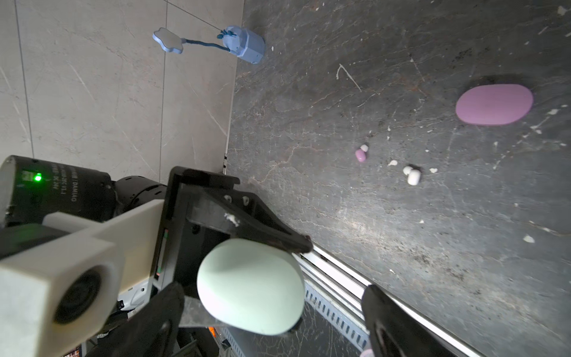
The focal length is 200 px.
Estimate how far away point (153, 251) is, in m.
0.137
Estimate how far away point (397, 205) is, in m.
0.316
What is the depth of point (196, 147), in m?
0.677
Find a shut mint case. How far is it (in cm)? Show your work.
Pixel: (250, 284)
Opposite edges: (198, 270), (303, 302)
Size in the image = √((303 − 198)² + (302 − 270)²) = 110 px
Physical size ≈ 5.9 cm
Depth = focal length × physical size ÷ size in the image = 200 × 5.9 ÷ 110 = 10.7 cm
